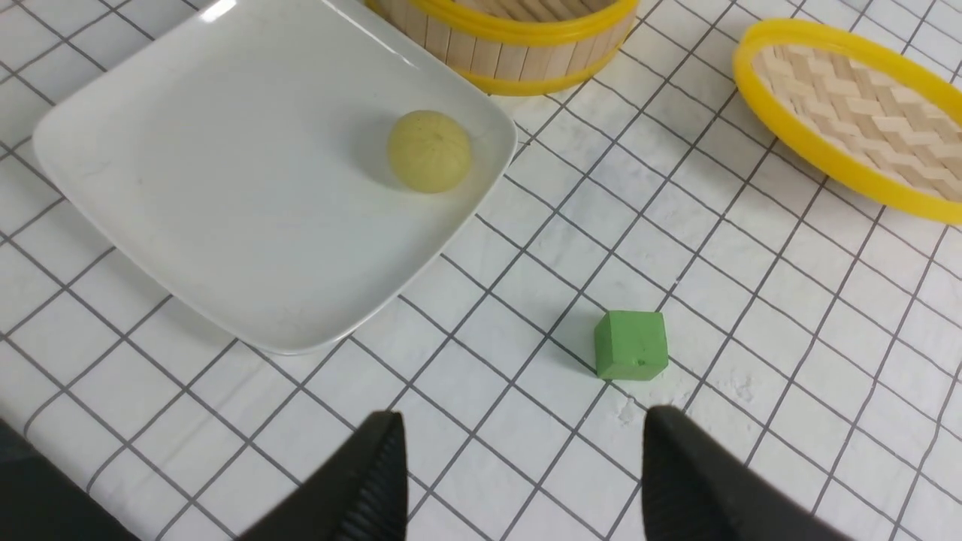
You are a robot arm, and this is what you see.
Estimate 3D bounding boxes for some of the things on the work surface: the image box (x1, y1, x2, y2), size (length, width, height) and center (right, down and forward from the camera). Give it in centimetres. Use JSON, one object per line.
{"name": "green cube", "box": [594, 311, 668, 381], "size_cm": [3.8, 3.6, 3.5], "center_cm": [8.9, 5.0, 41.6]}

